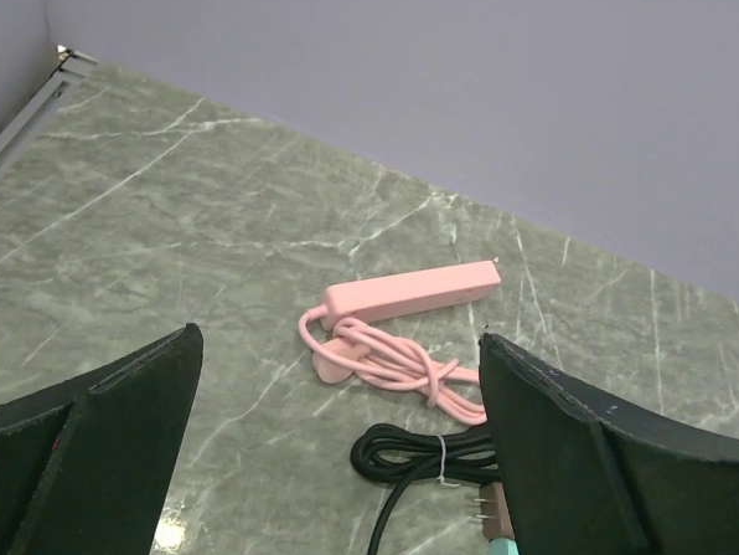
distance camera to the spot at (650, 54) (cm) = 49
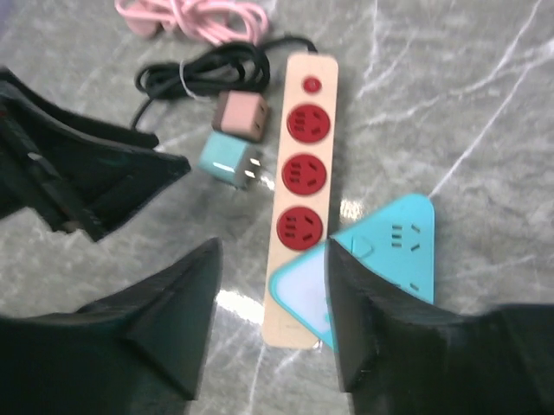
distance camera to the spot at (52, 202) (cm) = 21
